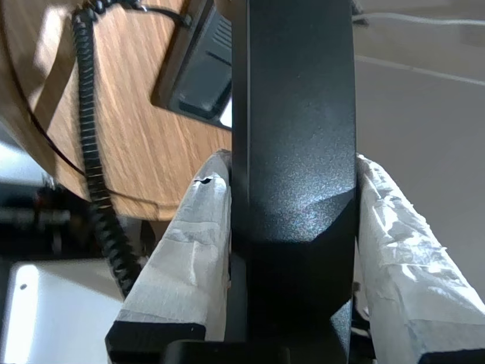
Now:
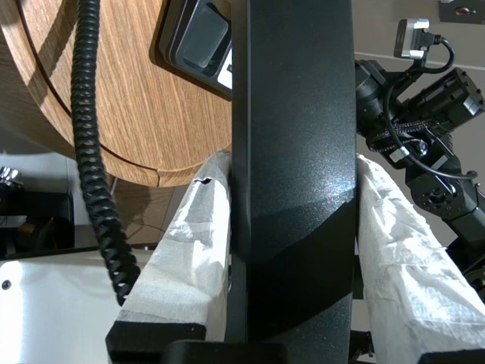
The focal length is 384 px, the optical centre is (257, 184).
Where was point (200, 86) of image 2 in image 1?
[207, 124]
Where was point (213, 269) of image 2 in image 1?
on the gripper
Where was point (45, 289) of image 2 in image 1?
[61, 292]
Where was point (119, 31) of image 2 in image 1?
[117, 80]
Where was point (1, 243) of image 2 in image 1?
[49, 235]
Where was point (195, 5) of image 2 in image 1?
[196, 49]
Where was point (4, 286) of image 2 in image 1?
[22, 288]
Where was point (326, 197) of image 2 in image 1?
moved
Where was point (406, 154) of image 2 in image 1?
hidden
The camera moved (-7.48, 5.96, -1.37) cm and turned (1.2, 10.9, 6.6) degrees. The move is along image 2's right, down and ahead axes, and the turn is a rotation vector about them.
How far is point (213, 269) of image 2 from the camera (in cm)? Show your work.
Same point in image 1: it moves with the camera, so can't triangulate
Depth ≈ 7.4 cm
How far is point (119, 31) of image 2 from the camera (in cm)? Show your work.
Same point in image 1: (117, 80)
Lens distortion: small
Without the rotation = (117, 80) rotated by (-1.2, -10.9, -6.6) degrees = (16, 102)
Disparity in x = 16 − 119 = -103 px
Pixels from centre = 16 − 257 = -241 px
Depth = (focal length × move right − pixels from centre × move ahead) / disparity = (384 × (-7.48) − (-241) × (-1.37)) / (-103) = (-2872.32 − 330.17) / (-103) = -3202.49 / (-103) = 31.1 cm
